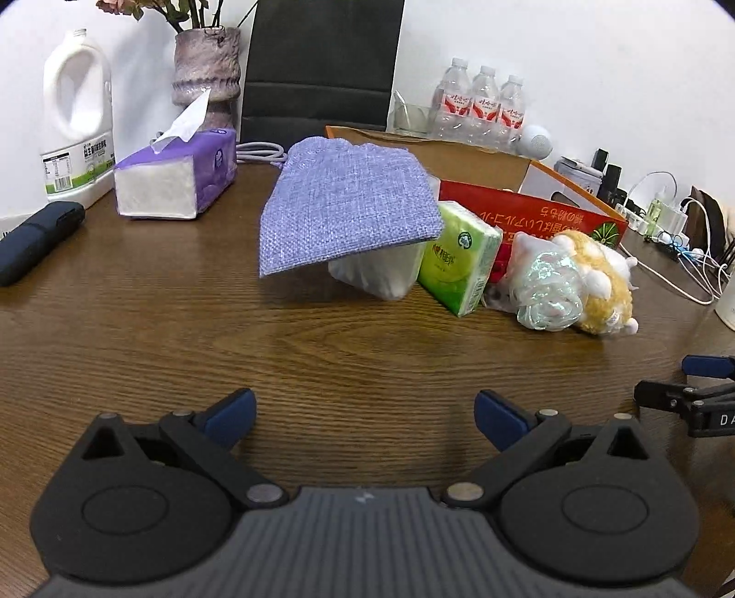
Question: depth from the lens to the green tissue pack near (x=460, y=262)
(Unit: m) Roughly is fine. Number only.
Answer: 0.21

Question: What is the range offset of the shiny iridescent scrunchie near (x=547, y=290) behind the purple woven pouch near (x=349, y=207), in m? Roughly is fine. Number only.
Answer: 0.04

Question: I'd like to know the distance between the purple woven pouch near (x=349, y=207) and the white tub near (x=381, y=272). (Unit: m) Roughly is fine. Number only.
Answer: 0.06

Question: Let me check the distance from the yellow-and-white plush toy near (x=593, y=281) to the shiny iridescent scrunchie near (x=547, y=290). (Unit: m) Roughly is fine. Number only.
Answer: 0.04

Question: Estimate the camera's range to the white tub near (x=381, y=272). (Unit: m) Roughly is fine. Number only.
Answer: 0.22

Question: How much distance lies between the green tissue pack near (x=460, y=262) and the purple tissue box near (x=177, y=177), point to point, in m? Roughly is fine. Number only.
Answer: 0.26

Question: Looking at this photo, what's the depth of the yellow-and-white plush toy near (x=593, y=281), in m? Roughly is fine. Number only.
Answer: 0.21

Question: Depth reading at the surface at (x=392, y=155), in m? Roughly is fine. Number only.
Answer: 0.20

